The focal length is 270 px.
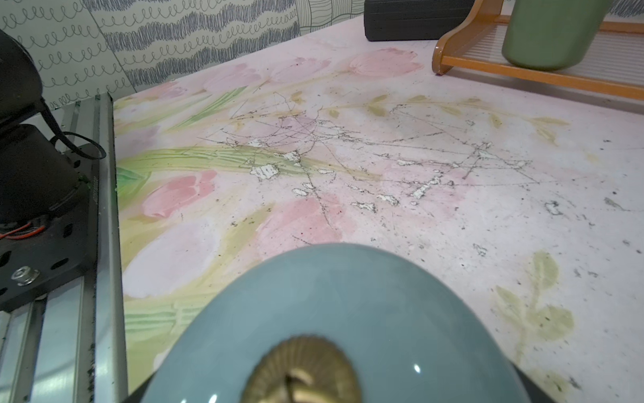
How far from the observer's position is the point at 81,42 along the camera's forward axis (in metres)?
0.424

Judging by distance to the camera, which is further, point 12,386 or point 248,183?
point 248,183

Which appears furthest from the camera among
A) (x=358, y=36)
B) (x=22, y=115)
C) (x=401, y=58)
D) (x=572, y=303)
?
(x=358, y=36)

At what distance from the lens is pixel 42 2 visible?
15.05 inches

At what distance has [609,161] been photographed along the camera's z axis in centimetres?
19.8

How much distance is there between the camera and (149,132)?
0.346 meters

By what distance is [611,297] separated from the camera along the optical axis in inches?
5.39

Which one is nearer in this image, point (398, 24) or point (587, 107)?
point (587, 107)

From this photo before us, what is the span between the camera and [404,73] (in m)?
0.357

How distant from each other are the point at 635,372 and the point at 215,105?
43.3cm

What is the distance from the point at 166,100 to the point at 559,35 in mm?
491

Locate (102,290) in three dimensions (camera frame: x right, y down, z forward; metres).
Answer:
(-0.149, 0.056, 0.190)

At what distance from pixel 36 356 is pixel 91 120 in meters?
0.344

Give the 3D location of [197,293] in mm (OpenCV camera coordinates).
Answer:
(-79, 55, 177)

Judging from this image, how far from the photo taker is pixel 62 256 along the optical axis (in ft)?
0.660

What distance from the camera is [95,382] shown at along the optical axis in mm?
151

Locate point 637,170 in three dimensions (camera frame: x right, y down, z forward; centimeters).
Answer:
(23.3, -2.1, 18.8)

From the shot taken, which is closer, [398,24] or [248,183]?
[248,183]

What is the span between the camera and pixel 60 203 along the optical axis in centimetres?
23.3

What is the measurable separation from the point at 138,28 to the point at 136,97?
0.363 feet

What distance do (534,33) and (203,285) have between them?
1.157 ft

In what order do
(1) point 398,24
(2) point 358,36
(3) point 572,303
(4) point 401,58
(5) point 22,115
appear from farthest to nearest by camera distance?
(2) point 358,36
(1) point 398,24
(4) point 401,58
(5) point 22,115
(3) point 572,303

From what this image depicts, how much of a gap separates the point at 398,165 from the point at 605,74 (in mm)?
239
